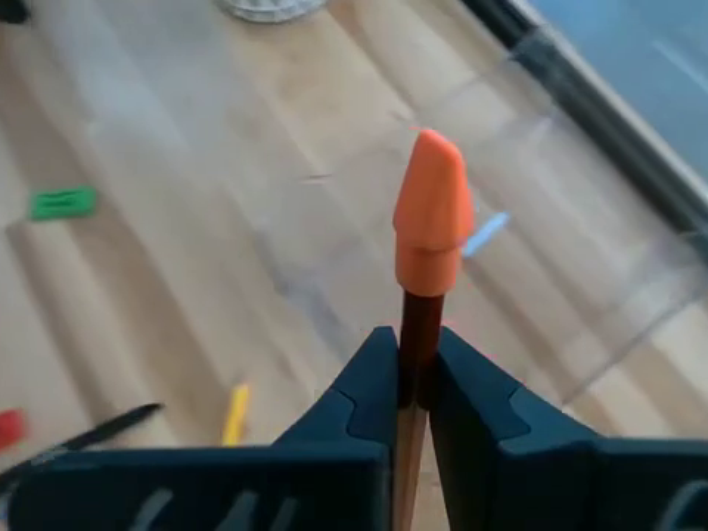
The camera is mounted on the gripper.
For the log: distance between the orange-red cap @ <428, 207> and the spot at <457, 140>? ~31.5 centimetres
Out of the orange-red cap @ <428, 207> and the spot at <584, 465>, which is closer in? The spot at <584, 465>
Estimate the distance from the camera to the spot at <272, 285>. ~34.8 centimetres
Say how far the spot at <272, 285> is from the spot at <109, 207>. ~14.5 centimetres
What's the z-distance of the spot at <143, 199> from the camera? ~37.4 centimetres
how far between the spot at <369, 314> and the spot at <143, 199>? ~19.7 centimetres
